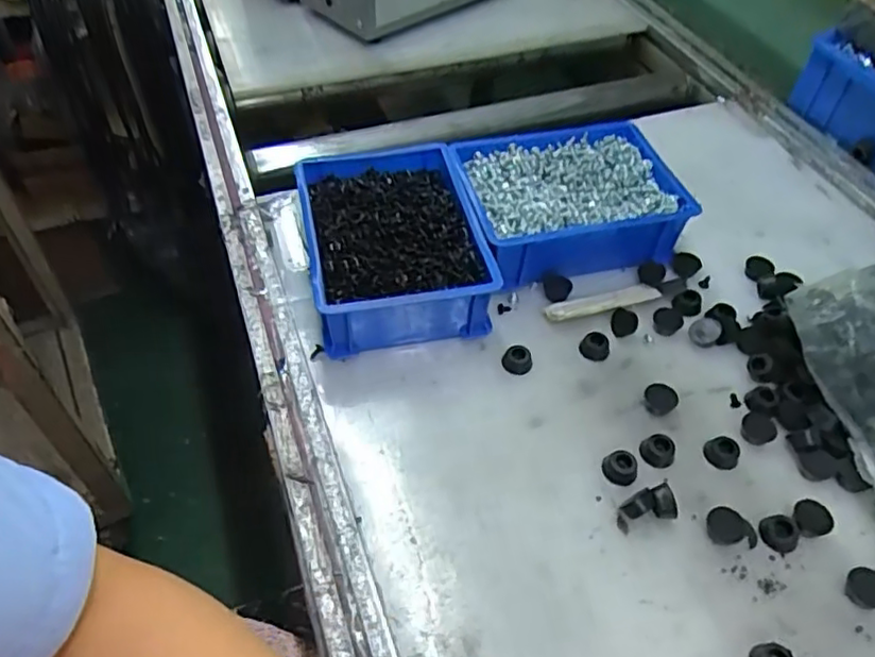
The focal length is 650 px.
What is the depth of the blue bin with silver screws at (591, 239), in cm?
63.0
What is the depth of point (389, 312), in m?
0.555
